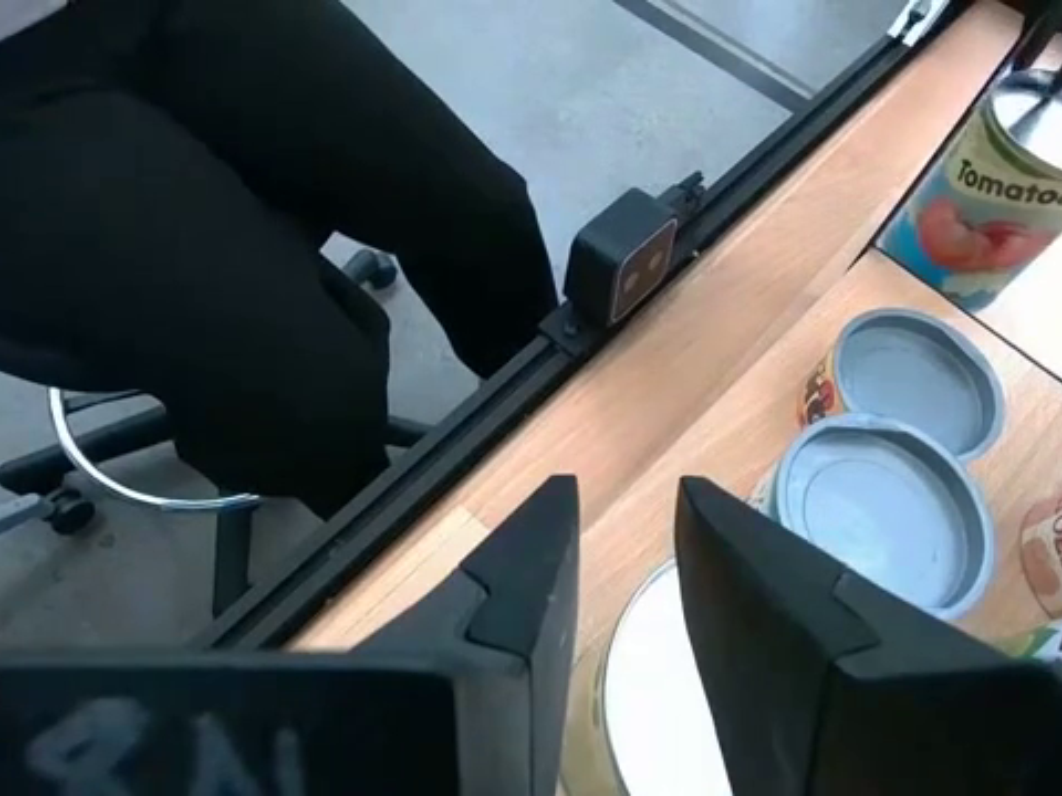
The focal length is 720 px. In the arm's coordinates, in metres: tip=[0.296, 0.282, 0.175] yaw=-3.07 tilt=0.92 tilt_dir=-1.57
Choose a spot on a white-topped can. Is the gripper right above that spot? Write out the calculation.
White-topped can: pixel (647, 697)
Going straight down, the gripper lands at: (542, 705)
Offset right in the picture: about 0.010 m
Offset up in the picture: about -0.019 m
Picture right, in the arm's axes = (cos(yaw), sin(yaw)) = (cos(-3.07), sin(-3.07)) = (-0.997, -0.072)
Picture up, in the arm's axes = (-sin(yaw), cos(yaw)) = (0.072, -0.997)
Move = offset right * picture right + offset up * picture up = 0.010 * (-0.997, -0.072) + (-0.019) * (0.072, -0.997) = (-0.011, 0.018) m
New position = tip + move = (0.296, 0.282) + (-0.011, 0.018) = (0.285, 0.300) m
Length of the move = sqrt((-0.011)^2 + 0.018^2) = 0.021 m
Lined up (within 0.02 m)? 0.021 >= 0.02, so no
